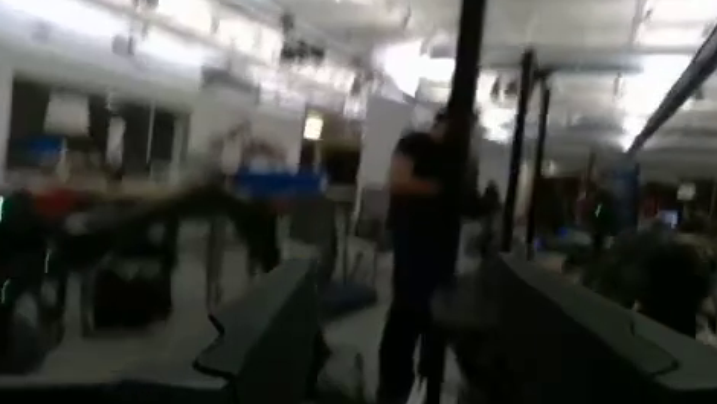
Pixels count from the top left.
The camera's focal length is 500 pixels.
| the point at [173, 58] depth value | 4.69 metres. |
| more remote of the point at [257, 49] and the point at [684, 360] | The point at [257, 49]. |
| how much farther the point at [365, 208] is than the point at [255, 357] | 4.82 metres. |
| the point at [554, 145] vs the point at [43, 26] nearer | The point at [43, 26]. |
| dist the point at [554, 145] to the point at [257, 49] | 3.06 metres. |
